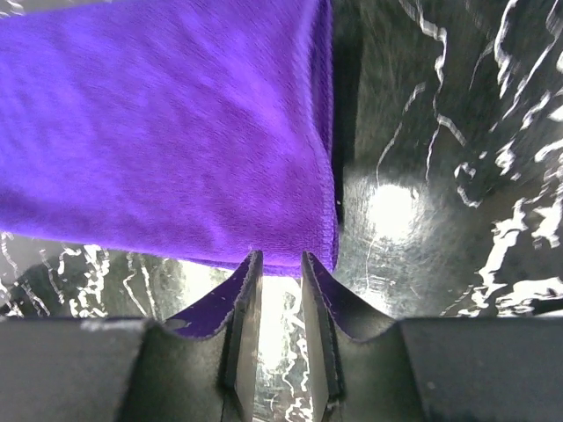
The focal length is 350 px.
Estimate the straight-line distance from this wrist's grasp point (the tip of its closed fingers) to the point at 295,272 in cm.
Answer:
6.4

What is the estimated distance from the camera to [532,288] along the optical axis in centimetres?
17.7

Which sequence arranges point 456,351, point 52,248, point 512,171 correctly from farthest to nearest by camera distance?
point 52,248 → point 512,171 → point 456,351

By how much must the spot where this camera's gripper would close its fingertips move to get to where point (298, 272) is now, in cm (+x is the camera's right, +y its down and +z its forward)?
(1.0, 1.5, 6.0)

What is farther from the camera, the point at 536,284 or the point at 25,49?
the point at 25,49

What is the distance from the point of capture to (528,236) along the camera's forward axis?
0.166m

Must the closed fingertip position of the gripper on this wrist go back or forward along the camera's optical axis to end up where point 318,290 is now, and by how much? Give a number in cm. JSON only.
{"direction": "back", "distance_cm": 4.8}

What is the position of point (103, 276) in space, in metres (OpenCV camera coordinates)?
(-0.160, 0.054, 0.301)

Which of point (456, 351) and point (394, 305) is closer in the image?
point (456, 351)

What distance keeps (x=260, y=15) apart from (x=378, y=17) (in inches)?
2.01

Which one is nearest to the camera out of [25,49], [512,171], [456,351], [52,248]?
[456,351]

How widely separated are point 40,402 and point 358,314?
0.214 ft

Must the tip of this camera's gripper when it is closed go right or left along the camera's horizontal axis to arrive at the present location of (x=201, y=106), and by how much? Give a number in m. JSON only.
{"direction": "left", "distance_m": 0.042}

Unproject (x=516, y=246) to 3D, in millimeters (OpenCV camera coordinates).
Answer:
(116, 16, 170)

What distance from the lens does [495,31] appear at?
0.134 meters

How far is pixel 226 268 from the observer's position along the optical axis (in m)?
0.233

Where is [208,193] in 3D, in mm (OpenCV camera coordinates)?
(-45, -12, 204)

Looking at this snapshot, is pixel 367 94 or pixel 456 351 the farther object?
pixel 367 94

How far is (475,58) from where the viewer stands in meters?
0.140

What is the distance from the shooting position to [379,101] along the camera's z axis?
0.525 ft

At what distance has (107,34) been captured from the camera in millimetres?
181

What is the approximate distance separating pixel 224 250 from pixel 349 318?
14.7 centimetres

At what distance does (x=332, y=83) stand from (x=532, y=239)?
123 millimetres

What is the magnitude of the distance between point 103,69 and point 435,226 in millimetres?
201

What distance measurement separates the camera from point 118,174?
22.1 centimetres

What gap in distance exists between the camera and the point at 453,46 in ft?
0.461

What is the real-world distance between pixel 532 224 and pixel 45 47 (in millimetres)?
279
